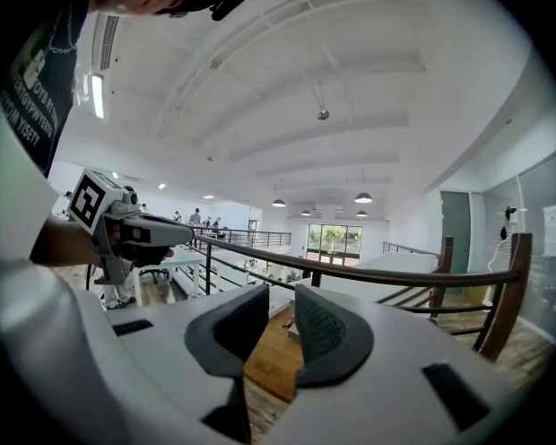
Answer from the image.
1. How far off is point (289, 304) from whoever took this picture?
A. 5 ft B. 11 ft C. 3 ft D. 22 ft
C. 3 ft
2. What's the camera's distance to point (186, 122)?
A. 15 ft B. 9 ft
B. 9 ft
3. How much is the distance from point (315, 115) to point (289, 304)?
A. 18 ft B. 27 ft C. 12 ft
C. 12 ft
4. I wonder if point (178, 286) is further away from the camera than point (315, 115).
A. No B. Yes
A. No
5. Does point (395, 137) appear deeper in the image than point (297, 340)?
A. No B. Yes
B. Yes
6. Can you measure point (395, 137) to point (178, 286)?
A. 13 ft B. 20 ft
B. 20 ft
7. Where along the depth axis is point (250, 274), counting from the camera?
A. 16 ft B. 8 ft C. 4 ft
C. 4 ft
